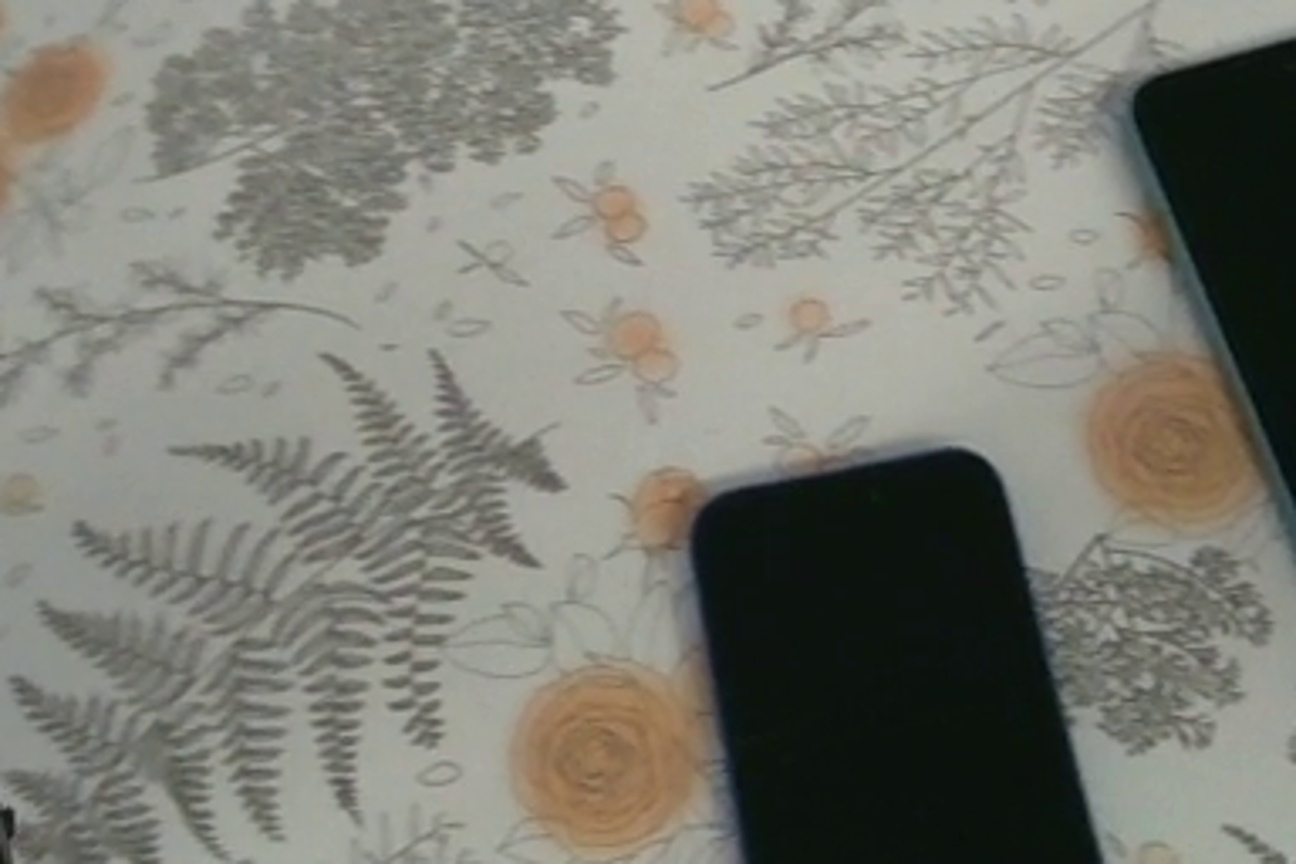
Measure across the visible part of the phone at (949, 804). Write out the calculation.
Real span ≈ 7.1 cm
Opposite edges: (739, 843), (1078, 781)
Span in the image = √((1078 - 739)² + (843 - 781)²) = 345 px
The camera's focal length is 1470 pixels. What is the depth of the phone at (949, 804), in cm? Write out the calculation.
Depth = focal length · real span / span in the image = 1470 · 7.1 / 345 = 30.3 cm
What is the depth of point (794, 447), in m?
0.34
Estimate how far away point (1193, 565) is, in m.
0.32
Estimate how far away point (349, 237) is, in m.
0.38
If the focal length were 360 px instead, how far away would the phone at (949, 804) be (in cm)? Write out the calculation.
Depth = focal length · real span / span in the image = 360 · 7.1 / 345 = 7.4 cm
